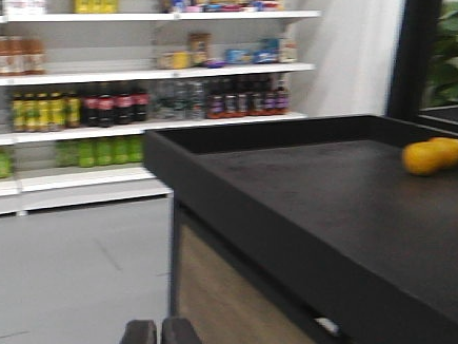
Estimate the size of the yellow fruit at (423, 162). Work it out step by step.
True size ~ 7.8 cm
Edges: (423, 141), (423, 175)
Apparent size = 175 - 141 = 34 px
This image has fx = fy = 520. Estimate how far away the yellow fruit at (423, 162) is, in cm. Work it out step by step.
Depth = focal length * true size / apparent size = 520 * 7.8 / 34 = 119.3 cm
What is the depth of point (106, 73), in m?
2.974
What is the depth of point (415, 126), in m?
1.404
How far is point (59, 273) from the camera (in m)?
2.239
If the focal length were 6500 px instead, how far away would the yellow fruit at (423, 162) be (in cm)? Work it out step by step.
Depth = focal length * true size / apparent size = 6500 * 7.8 / 34 = 1491.2 cm
